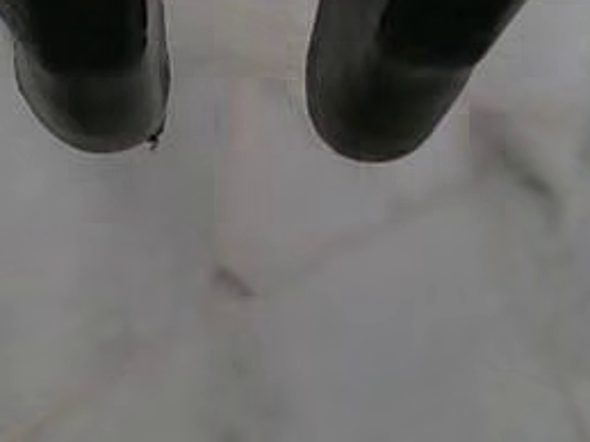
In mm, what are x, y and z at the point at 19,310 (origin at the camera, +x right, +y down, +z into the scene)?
(-191, 62, 614)

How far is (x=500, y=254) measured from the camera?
0.727 meters

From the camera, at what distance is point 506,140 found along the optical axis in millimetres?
714

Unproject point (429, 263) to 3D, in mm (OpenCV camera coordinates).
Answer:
(102, 32, 709)

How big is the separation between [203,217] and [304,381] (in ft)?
0.489

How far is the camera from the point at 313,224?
676 millimetres

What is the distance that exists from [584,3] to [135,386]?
17.92 inches

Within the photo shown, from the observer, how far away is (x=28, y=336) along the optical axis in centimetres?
61.8

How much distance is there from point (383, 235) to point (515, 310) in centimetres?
13.4

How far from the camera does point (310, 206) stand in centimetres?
67.3

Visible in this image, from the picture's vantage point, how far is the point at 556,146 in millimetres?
731

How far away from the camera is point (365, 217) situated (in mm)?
687

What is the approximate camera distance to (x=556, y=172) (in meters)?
0.734

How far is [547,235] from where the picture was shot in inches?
29.15

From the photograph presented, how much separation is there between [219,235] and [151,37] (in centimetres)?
58.0

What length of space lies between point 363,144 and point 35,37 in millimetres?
39

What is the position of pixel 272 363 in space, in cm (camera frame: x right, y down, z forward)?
(-1.8, 10.6, 68.0)

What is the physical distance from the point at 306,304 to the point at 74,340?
17.3 cm
